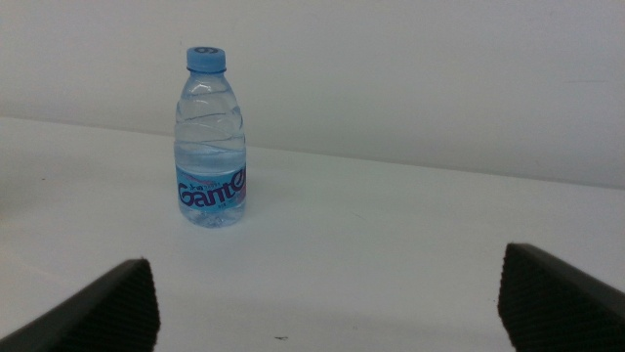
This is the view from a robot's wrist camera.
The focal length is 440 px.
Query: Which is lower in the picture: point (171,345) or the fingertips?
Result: point (171,345)
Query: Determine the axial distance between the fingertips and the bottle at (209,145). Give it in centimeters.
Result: 27.0 cm
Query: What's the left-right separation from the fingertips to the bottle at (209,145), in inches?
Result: left: 3.8 in
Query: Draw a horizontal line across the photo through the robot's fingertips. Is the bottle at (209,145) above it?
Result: yes
